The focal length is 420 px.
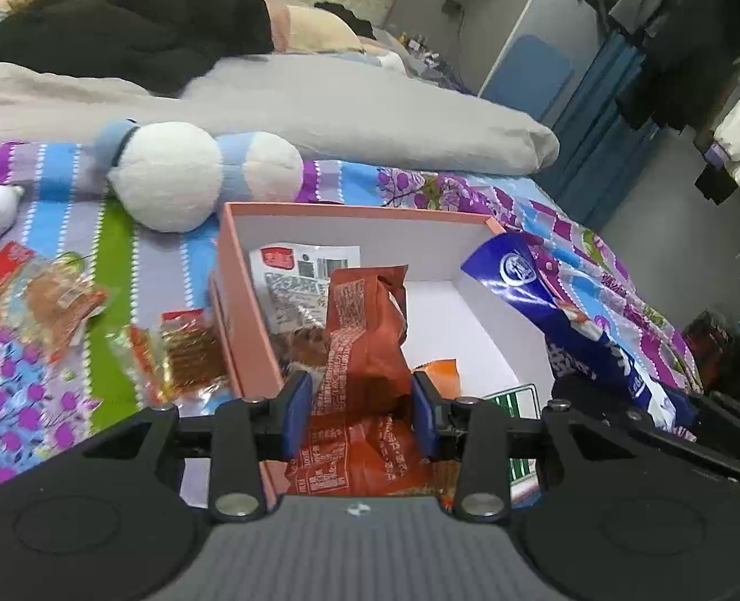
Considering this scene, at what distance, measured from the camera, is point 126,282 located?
0.380 m

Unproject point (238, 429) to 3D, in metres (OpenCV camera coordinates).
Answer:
(-0.028, 0.028, 0.085)

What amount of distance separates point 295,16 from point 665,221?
2.132 meters

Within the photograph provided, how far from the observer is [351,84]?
81.5 centimetres

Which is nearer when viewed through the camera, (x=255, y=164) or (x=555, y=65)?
(x=255, y=164)

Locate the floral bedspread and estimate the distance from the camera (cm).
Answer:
[17, 397], 25.7 cm

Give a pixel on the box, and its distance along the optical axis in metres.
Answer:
[244,291], 0.292 metres

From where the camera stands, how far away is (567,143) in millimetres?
2256

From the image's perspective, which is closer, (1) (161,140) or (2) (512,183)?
(1) (161,140)

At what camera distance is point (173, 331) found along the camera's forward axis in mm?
351

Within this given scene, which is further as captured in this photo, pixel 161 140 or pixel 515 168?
pixel 515 168

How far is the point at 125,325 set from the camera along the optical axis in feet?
1.104

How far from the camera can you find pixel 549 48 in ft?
4.935

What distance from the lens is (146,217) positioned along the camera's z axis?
41.0 cm

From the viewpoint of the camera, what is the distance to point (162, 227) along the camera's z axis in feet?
1.391

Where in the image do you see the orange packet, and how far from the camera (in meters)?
(361,345), 0.145 meters

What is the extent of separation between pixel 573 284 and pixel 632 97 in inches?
42.47

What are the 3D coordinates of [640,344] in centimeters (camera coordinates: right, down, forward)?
(51.8, 8.8, 67.2)

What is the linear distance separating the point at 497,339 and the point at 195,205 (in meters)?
0.405

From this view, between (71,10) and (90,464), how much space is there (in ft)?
2.584
